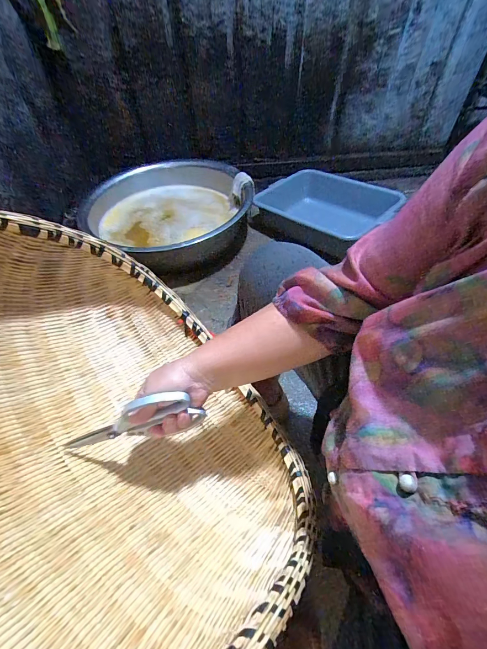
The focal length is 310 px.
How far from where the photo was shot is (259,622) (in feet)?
0.799

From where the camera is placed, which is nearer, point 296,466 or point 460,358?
point 460,358

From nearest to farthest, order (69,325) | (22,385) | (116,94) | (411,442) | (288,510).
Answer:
(411,442) → (288,510) → (22,385) → (69,325) → (116,94)

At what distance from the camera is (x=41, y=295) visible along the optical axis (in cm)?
52.5

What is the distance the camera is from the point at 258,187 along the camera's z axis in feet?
5.284

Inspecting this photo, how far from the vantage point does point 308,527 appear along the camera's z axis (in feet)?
1.174

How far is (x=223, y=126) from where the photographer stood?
124.7 cm

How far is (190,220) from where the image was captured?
4.414ft

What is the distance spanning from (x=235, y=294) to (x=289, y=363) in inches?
30.09

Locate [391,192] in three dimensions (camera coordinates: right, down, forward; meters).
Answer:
(0.635, -0.566, 1.339)

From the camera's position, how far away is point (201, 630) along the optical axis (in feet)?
1.044

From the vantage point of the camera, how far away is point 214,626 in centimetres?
32.1

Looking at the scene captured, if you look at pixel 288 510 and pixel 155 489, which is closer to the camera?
pixel 288 510

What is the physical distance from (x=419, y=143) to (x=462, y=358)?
5.809 feet

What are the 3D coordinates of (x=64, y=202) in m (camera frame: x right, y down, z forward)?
(-0.708, -0.482, 1.234)

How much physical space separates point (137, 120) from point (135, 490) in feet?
4.800

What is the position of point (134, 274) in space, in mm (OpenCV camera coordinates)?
(-198, -91, 565)

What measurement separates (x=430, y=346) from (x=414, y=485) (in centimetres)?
9.5

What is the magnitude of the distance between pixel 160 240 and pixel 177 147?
25.34 inches

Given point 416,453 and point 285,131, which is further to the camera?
point 285,131

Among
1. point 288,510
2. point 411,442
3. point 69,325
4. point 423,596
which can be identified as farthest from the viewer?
point 69,325

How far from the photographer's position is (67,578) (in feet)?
1.066

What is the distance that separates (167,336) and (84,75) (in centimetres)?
123.4
